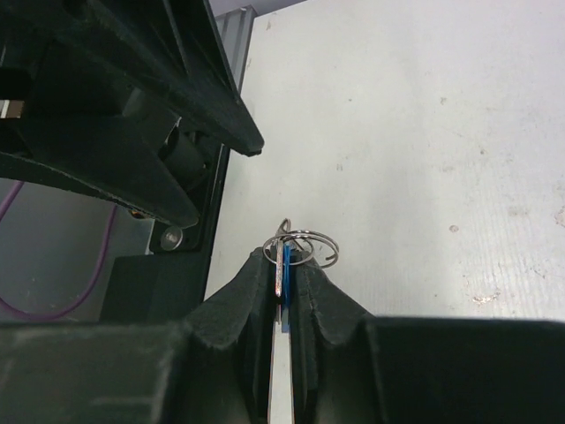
Checking the spot at 431,181 against the spot at 110,340, the farther from the camera turns out to be the spot at 431,181.
The actual distance between the spot at 239,184 and the spot at 110,340 is close to 0.408 m.
The spot at 55,256 appears at a camera distance of 0.517 m.
Of the two, the spot at 528,157 and the spot at 391,126, the one nearest the camera is the spot at 528,157.
